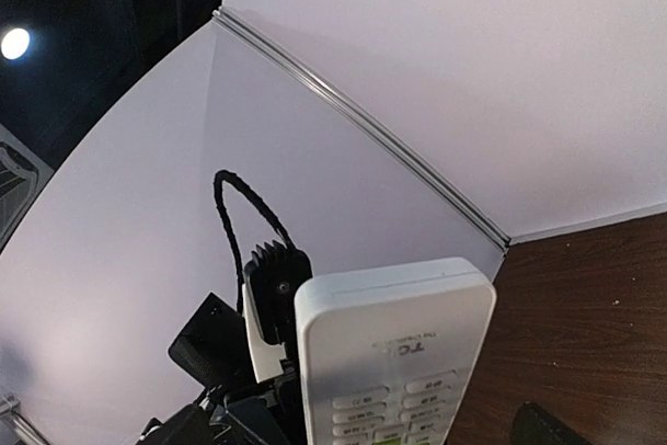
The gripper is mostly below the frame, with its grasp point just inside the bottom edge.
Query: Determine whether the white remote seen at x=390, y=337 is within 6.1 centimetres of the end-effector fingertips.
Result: Yes
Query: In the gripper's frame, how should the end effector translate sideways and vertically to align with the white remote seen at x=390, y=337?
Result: Right 0.7 centimetres, then up 2.6 centimetres
